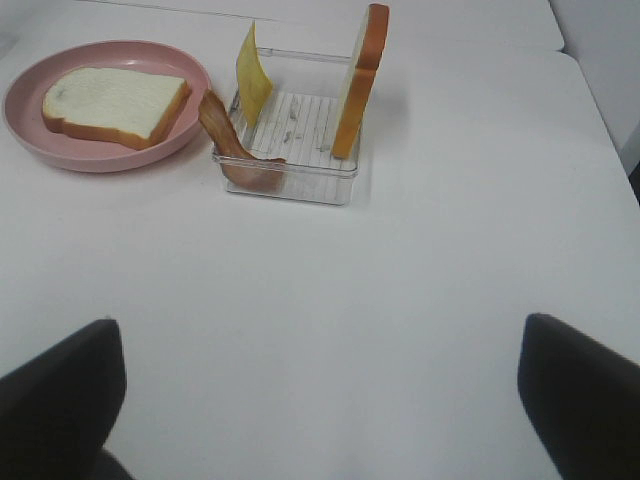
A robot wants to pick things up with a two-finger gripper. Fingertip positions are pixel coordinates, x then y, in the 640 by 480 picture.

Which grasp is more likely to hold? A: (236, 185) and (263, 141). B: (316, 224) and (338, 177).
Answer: A

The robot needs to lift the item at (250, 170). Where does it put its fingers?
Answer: [[180, 132], [252, 127]]

